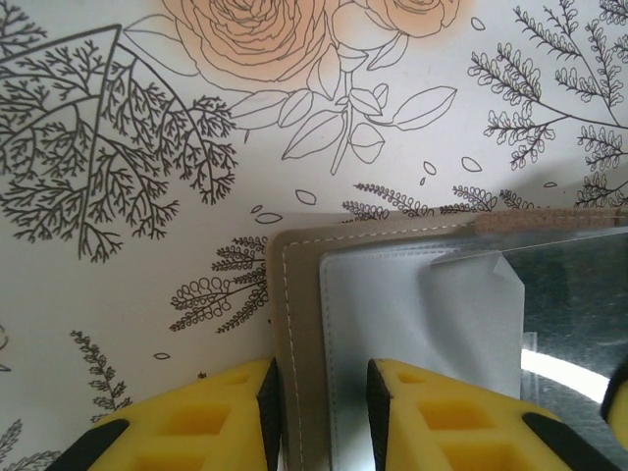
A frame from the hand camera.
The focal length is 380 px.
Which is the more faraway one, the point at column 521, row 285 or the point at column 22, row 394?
The point at column 521, row 285.
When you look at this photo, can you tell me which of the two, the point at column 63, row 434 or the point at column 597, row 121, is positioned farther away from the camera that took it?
The point at column 597, row 121.
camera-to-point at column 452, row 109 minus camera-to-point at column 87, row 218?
2.3 cm.
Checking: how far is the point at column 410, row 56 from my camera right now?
9.6 cm.
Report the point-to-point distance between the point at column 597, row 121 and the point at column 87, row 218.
14.3 cm.
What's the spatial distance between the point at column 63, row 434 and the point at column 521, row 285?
11.8 cm.
